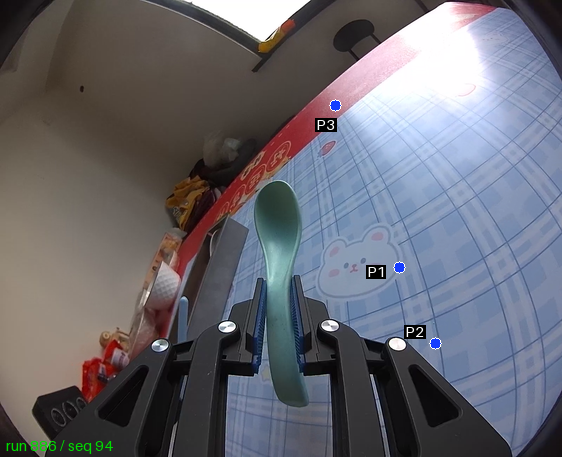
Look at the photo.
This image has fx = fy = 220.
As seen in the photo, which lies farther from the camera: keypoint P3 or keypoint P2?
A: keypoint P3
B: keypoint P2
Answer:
A
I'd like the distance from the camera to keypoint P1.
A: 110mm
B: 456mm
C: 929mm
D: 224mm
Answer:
A
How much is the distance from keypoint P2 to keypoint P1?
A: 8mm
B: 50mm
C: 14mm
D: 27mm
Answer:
B
